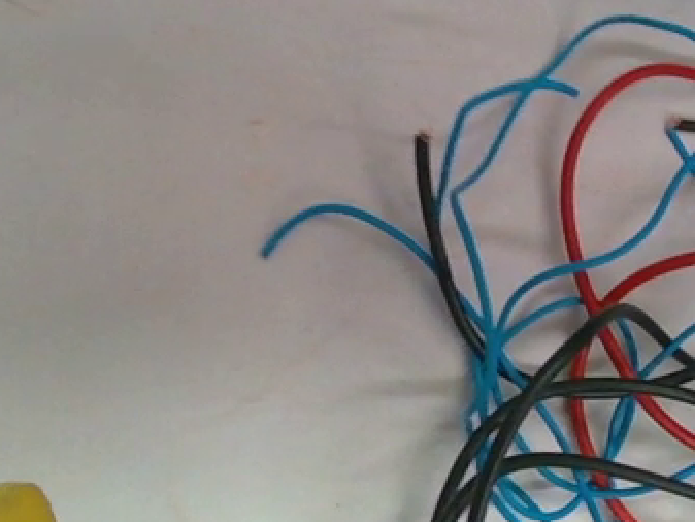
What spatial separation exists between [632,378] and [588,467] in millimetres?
22

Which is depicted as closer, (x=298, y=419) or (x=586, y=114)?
(x=298, y=419)

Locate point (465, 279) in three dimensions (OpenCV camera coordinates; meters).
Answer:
(0.027, 0.004, 0.183)

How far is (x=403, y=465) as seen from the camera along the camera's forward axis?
17.7cm

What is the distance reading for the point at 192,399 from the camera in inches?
6.58

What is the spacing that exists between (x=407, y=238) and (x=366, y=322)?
2.0 cm

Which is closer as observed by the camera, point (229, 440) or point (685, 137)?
point (229, 440)

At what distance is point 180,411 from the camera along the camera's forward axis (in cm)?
16.6

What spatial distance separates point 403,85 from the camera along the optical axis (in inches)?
7.20

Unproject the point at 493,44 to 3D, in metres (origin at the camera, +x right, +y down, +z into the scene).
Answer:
(0.035, -0.052, 0.190)

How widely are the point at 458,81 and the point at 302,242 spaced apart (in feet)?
0.175

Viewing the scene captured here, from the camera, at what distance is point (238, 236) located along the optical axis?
0.171 meters

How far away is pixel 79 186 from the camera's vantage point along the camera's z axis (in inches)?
6.47

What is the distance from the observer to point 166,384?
0.166 metres

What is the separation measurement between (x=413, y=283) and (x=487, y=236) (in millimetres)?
21

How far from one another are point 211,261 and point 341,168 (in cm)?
3.4

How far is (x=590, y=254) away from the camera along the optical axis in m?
0.192

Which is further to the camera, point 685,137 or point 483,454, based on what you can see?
point 685,137

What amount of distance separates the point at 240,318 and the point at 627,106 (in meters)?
0.109

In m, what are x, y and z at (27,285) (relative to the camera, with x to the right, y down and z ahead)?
(-0.060, 0.004, 0.161)

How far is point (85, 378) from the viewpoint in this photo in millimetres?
162
